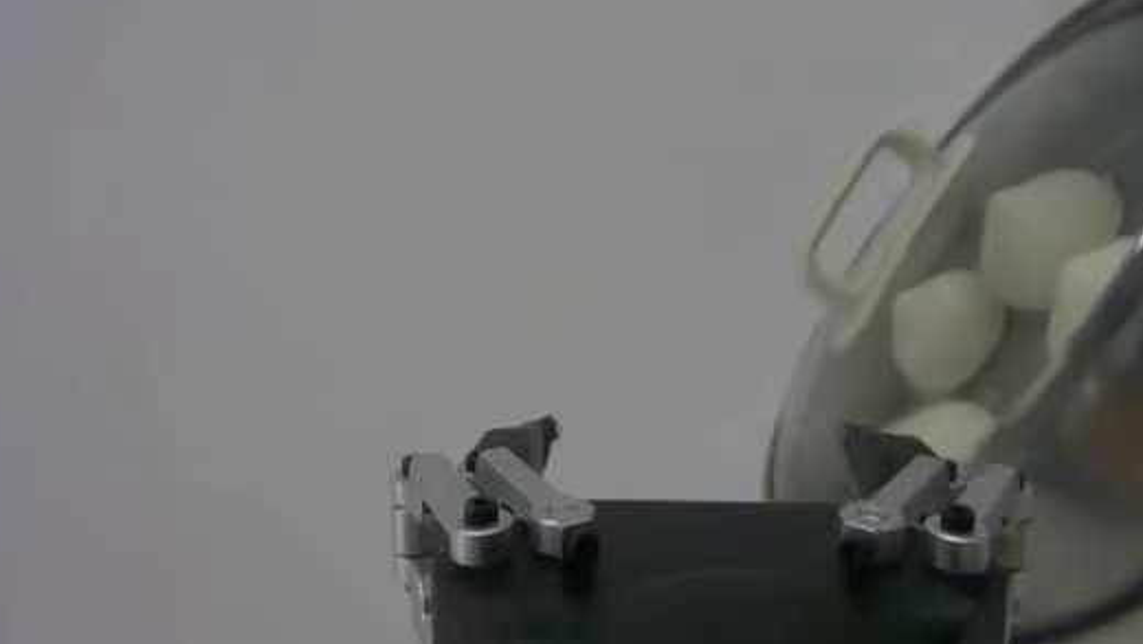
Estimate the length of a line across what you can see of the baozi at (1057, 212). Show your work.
True size ≈ 8.5 cm
Opposite edges: (987, 285), (1096, 173)
Size in pixels = √((1096 - 987)² + (285 - 173)²) = 156 px
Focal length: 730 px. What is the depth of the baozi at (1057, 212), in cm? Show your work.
Distance = focal length · true size / size in pixels = 730 · 8.5 / 156 = 39.8 cm
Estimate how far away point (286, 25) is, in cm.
67.0
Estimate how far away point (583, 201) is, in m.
0.68
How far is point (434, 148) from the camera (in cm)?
68.0
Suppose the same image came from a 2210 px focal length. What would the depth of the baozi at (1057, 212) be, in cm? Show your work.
Distance = focal length · true size / size in pixels = 2210 · 8.5 / 156 = 120.4 cm
